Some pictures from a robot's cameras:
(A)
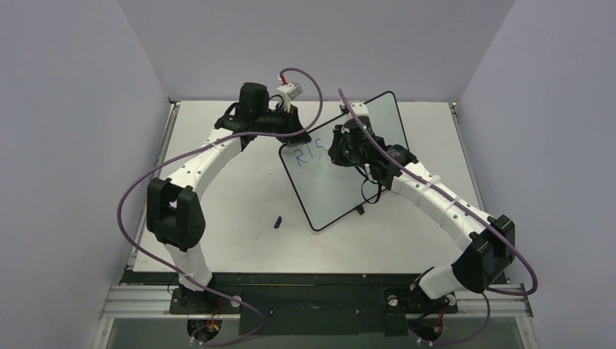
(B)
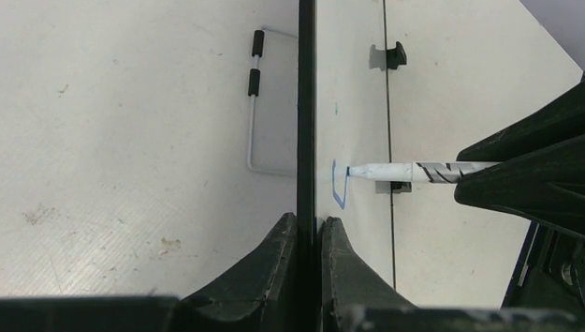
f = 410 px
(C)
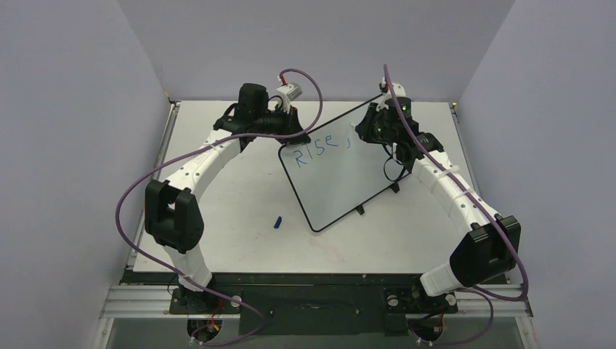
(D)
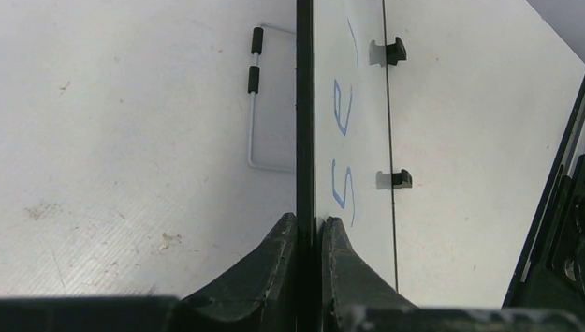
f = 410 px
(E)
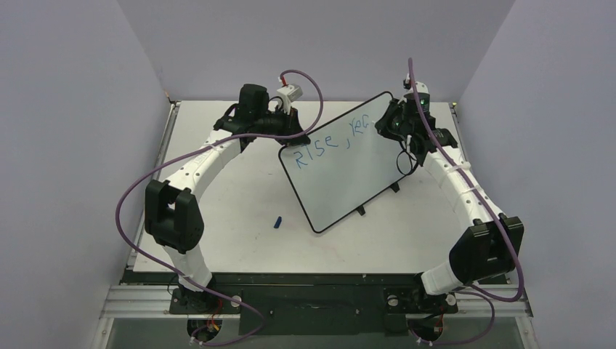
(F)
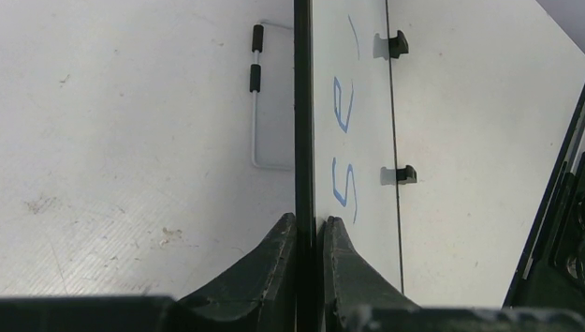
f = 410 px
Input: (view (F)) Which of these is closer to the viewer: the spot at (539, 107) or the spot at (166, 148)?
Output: Pretty sure it's the spot at (166, 148).
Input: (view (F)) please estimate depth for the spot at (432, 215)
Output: Looks like 442 millimetres.
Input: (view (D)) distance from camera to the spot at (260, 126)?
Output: Its depth is about 402 millimetres.
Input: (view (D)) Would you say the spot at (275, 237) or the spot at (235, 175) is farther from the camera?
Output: The spot at (235, 175), I'd say.
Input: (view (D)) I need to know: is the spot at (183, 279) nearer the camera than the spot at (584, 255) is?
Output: yes
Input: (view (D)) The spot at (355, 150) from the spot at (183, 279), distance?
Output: 214 millimetres
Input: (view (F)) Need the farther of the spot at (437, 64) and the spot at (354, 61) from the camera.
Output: The farther one is the spot at (437, 64).
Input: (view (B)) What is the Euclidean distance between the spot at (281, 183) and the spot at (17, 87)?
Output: Just about 226 millimetres.
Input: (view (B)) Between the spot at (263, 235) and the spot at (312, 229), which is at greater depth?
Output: the spot at (263, 235)
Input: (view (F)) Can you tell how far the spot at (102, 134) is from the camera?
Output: I'd say 347 millimetres.
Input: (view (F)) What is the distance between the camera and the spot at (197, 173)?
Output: Close to 366 millimetres.
